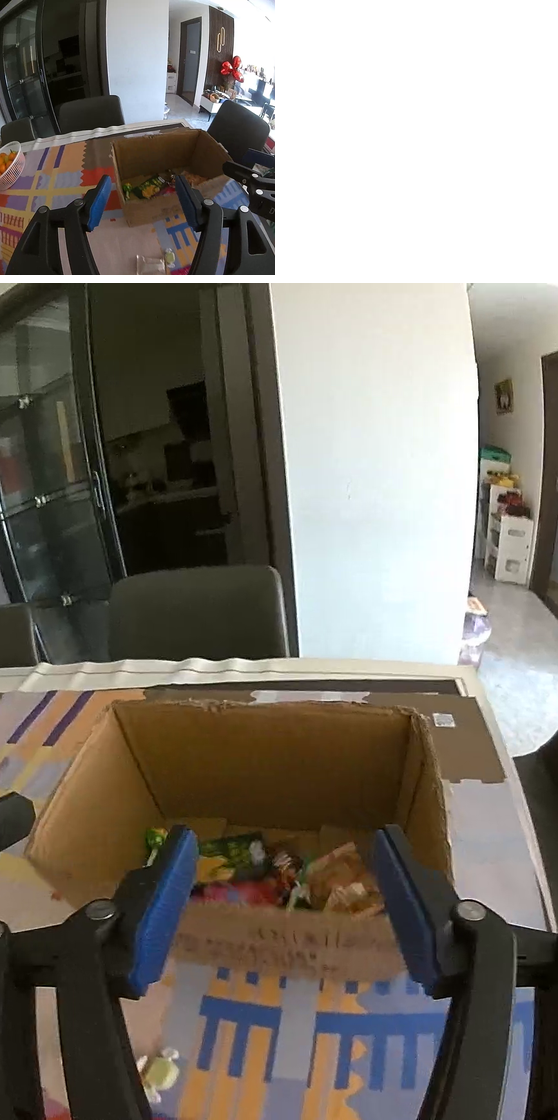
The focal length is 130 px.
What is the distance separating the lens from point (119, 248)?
8.21 inches

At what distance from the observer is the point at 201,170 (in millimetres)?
329

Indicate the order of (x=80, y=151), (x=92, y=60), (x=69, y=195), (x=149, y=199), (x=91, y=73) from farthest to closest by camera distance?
(x=91, y=73) → (x=92, y=60) → (x=80, y=151) → (x=69, y=195) → (x=149, y=199)

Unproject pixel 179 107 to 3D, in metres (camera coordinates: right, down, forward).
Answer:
(0.907, -0.677, 2.693)

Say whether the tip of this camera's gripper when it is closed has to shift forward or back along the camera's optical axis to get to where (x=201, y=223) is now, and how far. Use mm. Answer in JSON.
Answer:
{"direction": "back", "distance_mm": 69}

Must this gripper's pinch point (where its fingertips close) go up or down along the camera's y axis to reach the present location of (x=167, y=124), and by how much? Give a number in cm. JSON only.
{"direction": "up", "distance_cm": 10.3}

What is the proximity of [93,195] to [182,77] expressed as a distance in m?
3.71

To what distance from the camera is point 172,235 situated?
0.23 metres

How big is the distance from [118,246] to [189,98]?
132.71 inches

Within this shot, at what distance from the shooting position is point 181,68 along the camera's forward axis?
299.8 centimetres

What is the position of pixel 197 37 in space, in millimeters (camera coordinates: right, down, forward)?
(1390, -2431, 2200)

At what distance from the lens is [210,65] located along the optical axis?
188.7cm

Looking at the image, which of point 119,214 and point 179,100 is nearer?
point 119,214

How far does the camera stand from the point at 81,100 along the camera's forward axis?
2.193 ft

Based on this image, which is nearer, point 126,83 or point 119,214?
point 119,214

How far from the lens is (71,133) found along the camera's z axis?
583mm

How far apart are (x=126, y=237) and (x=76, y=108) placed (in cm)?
65.9

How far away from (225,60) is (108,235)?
2955 millimetres

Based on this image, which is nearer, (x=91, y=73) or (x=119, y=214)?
(x=119, y=214)

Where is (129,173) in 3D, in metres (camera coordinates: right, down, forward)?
(-0.021, 0.098, 0.347)

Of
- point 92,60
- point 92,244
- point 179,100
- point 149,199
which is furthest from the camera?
point 179,100

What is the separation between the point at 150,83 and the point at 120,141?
3.819 ft

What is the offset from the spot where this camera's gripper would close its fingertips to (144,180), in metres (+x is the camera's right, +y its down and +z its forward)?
(0.013, 0.081, 0.227)

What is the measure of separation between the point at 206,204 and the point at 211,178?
10.58 inches

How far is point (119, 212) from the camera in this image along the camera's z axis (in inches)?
11.32

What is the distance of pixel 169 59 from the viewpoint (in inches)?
130.55

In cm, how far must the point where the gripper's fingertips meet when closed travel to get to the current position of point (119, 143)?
15.9
